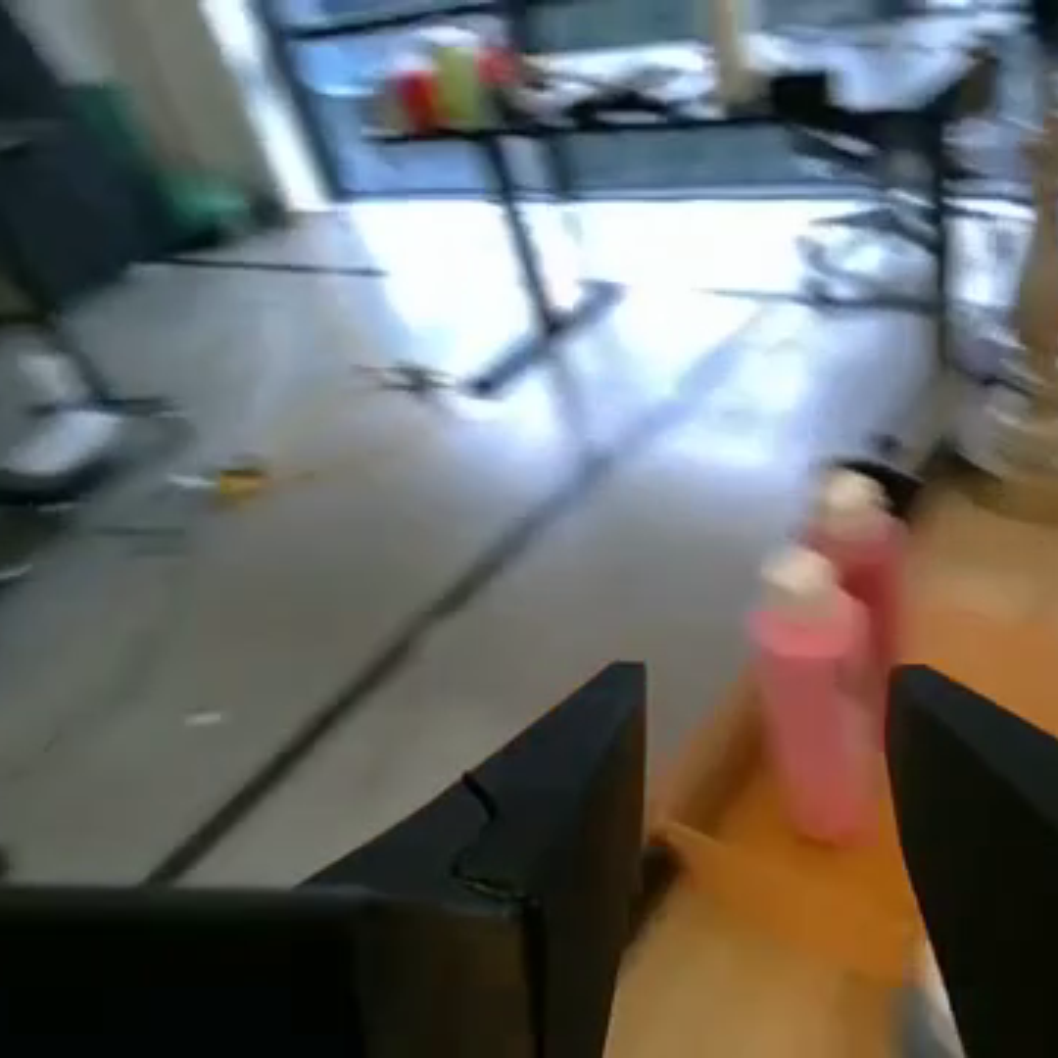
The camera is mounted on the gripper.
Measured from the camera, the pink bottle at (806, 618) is 41.0 centimeters away.
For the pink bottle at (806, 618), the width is 4.5 centimeters.
